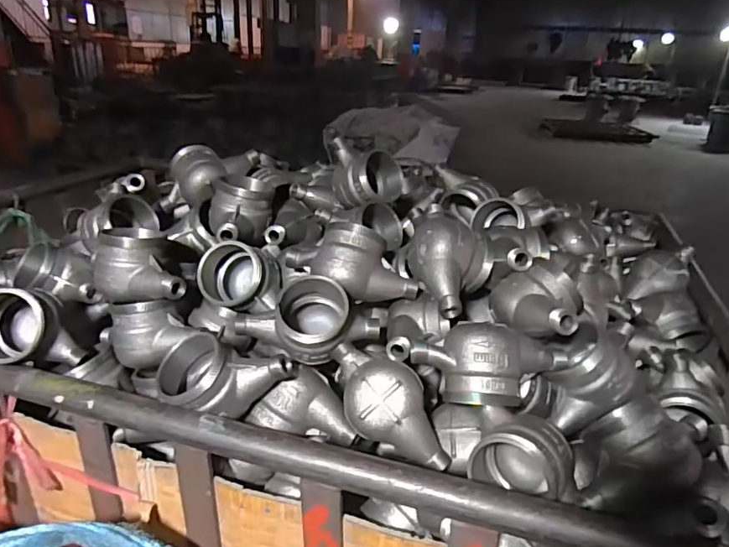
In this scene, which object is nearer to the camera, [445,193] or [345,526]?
[345,526]

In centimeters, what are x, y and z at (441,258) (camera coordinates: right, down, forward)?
(8.8, -1.7, 59.7)

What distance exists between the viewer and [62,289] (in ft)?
2.21

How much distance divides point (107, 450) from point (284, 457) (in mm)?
222

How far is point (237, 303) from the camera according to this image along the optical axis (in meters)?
0.63

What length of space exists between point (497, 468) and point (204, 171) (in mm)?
549

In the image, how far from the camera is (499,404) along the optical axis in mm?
524

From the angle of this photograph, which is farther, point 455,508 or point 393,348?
point 393,348

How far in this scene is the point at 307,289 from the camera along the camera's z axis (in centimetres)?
57.2

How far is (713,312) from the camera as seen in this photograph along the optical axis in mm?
753

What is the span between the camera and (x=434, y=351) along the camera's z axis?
537 mm

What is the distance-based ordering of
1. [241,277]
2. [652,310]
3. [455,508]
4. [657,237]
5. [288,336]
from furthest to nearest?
[657,237] → [652,310] → [241,277] → [288,336] → [455,508]

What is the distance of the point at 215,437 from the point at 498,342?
287 millimetres

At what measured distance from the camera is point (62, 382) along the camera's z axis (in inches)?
21.72

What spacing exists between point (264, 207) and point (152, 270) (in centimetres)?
16.7

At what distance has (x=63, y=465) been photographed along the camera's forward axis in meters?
0.59

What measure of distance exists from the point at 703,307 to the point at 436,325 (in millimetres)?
443

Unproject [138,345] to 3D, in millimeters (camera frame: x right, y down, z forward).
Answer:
(-260, 83, 609)

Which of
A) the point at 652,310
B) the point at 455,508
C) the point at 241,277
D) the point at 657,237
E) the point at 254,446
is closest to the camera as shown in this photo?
the point at 455,508

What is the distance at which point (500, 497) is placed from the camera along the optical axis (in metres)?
0.43

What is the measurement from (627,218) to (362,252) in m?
0.68

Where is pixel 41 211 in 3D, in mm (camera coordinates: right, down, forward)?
(-820, -157, 1340)

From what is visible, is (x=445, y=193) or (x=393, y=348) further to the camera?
(x=445, y=193)
